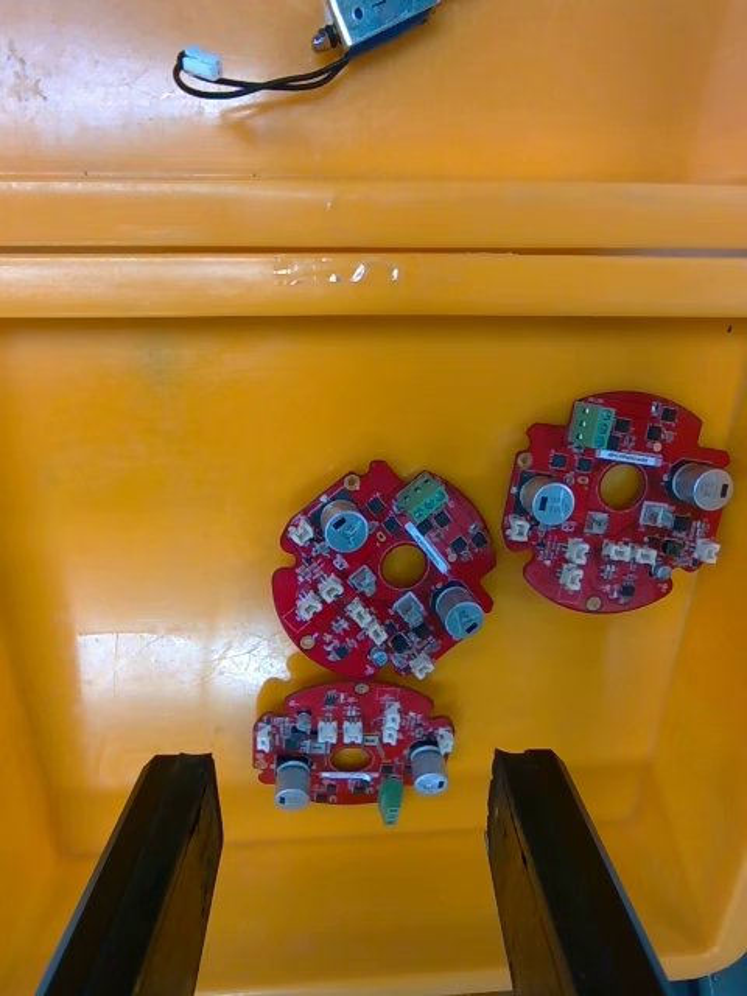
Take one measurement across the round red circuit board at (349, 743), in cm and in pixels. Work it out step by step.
Real size ~ 9.0 cm
Edge pixels: (254, 743), (453, 743)
Size in pixels = 453 - 254 = 199 px
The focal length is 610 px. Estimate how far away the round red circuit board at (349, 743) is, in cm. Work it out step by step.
Distance = focal length * real size / size in pixels = 610 * 9.0 / 199 = 27.6 cm
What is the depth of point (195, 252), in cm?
14.9
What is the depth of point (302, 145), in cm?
19.7
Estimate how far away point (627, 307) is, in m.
0.159
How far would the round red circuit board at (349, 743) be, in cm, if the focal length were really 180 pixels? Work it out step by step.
Distance = focal length * real size / size in pixels = 180 * 9.0 / 199 = 8.1 cm
